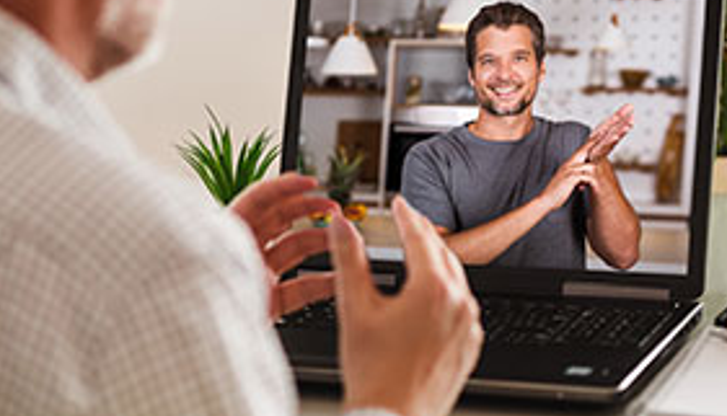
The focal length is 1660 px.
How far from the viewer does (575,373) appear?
1213 millimetres

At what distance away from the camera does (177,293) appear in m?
0.77

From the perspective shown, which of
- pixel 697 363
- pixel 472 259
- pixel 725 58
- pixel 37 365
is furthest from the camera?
pixel 725 58

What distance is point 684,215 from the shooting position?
149 cm

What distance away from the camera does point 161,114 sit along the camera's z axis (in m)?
3.04

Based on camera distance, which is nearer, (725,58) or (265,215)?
(265,215)

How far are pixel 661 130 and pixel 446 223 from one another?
0.21m

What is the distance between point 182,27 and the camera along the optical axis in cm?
300

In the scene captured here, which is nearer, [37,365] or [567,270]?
[37,365]

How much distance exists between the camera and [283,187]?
144 cm

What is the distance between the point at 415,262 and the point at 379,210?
484 mm

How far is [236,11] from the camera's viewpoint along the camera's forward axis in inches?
118

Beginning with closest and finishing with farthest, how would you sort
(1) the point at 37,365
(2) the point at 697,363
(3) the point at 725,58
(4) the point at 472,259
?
(1) the point at 37,365 < (2) the point at 697,363 < (4) the point at 472,259 < (3) the point at 725,58

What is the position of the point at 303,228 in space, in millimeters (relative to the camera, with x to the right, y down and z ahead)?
(-56, 19, 1557)

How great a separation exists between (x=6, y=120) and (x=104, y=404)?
0.50 feet

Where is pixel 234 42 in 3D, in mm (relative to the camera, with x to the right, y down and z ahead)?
(-235, -301, 2995)

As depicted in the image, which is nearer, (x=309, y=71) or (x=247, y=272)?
(x=247, y=272)

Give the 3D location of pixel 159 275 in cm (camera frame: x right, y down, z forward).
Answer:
(-9, 3, 77)

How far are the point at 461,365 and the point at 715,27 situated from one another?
0.59 metres

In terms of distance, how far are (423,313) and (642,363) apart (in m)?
0.26

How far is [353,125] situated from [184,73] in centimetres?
149

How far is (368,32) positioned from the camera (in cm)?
159

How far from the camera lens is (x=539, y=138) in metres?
1.52
